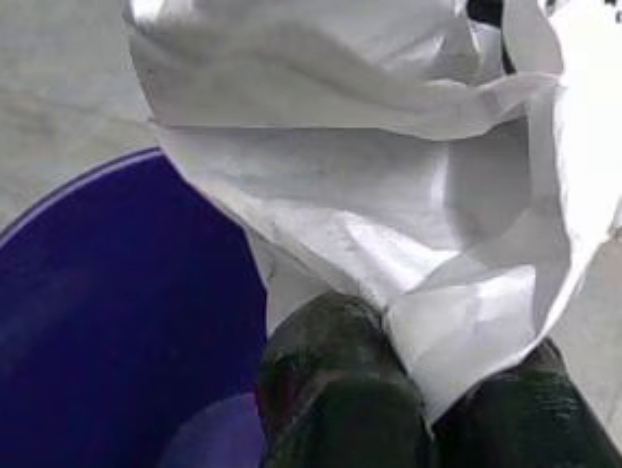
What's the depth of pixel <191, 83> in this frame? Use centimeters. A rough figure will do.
10 centimeters

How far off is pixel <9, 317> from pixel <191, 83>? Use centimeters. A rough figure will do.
34 centimeters

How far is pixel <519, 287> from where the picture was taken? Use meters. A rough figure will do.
0.08 meters

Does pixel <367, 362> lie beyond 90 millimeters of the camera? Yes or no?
no

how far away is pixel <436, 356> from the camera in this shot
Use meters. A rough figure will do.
0.08 meters

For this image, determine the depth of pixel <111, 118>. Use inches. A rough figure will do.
31 inches

